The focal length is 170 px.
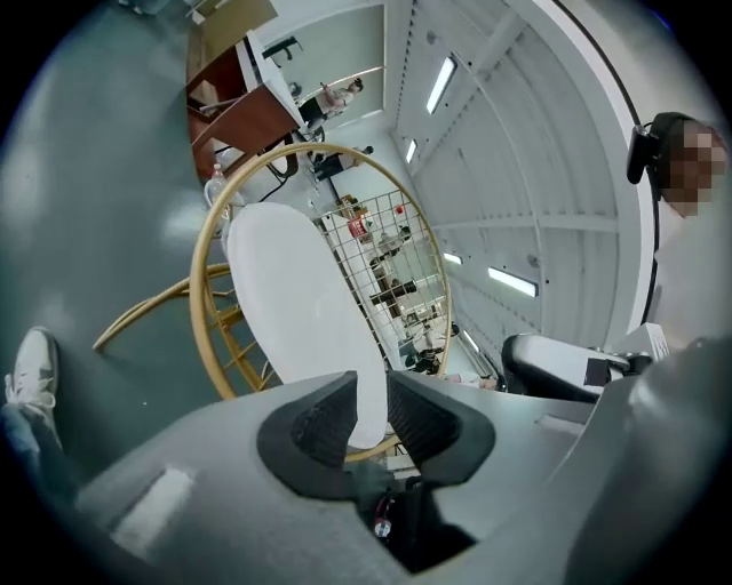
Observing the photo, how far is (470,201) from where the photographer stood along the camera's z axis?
2956mm

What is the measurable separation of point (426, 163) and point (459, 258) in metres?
2.758

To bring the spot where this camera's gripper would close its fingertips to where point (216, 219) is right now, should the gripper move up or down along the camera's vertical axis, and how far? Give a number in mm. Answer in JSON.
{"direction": "up", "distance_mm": 114}

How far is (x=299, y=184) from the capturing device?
2.533 metres

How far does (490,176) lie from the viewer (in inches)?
81.07

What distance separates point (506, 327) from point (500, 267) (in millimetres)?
1436

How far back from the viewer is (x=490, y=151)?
1757mm

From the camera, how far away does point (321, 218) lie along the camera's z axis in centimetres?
50.8

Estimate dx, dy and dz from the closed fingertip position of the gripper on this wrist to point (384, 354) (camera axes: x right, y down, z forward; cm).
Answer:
(6.1, 21.3, 56.0)

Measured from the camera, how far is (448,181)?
11.025ft

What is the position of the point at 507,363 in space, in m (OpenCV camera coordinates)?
(0.097, 0.052, 0.095)

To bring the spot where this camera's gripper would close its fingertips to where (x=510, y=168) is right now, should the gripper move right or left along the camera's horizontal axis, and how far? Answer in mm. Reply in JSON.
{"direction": "right", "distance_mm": 1841}

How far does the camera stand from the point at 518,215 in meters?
1.859

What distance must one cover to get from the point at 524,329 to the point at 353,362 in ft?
12.437

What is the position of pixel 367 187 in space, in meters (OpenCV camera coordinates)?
(0.002, -3.201, 5.031)

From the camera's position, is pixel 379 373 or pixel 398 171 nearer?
pixel 379 373

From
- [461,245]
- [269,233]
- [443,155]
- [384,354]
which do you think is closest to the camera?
[269,233]

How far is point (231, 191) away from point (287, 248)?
9.4 centimetres

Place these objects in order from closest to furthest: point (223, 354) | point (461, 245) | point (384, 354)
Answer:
1. point (223, 354)
2. point (384, 354)
3. point (461, 245)

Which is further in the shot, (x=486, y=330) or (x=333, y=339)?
(x=486, y=330)

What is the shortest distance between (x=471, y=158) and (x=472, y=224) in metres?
1.314

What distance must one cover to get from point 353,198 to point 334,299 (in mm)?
5685

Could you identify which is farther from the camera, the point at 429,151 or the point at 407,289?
the point at 429,151

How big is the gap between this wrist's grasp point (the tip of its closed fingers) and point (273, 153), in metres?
0.251

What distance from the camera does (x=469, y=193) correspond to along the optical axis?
9.376ft

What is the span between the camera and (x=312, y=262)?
0.862 feet

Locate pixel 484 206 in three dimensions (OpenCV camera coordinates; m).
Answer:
(2.087, -1.482, 2.587)
